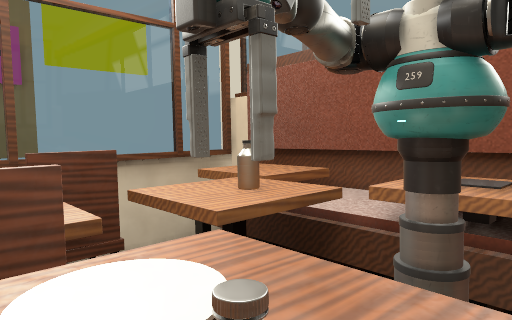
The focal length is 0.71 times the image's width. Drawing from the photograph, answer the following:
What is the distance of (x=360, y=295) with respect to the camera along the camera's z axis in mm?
479

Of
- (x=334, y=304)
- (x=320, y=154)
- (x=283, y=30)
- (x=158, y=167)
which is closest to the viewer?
(x=334, y=304)

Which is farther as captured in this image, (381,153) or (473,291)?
(381,153)

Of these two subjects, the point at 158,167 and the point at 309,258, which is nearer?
the point at 309,258

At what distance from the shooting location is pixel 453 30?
61.0 centimetres

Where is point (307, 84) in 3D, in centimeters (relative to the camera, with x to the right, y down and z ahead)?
(38.2, -56.1, 271.5)

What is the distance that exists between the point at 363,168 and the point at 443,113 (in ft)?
6.20

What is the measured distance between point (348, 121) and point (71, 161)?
1.70 metres

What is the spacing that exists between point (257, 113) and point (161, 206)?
4.102ft

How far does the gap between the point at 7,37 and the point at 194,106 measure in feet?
8.61

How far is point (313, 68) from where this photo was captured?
2665 mm

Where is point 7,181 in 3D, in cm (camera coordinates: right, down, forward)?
(-54.0, 4.7, 79.4)

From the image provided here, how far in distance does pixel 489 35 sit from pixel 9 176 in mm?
965

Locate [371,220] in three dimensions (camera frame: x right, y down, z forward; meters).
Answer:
(0.526, 0.275, 1.665)

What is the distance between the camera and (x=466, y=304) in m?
0.45

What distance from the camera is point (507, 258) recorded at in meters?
1.24

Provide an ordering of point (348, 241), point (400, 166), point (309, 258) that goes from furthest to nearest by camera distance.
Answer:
point (400, 166)
point (348, 241)
point (309, 258)

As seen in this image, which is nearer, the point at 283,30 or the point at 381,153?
the point at 283,30

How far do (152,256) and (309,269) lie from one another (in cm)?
27.9

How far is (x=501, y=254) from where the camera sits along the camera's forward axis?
127.8cm

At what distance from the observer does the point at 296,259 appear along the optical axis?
0.62m

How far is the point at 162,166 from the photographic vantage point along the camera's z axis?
3188 millimetres

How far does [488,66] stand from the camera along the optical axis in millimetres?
630
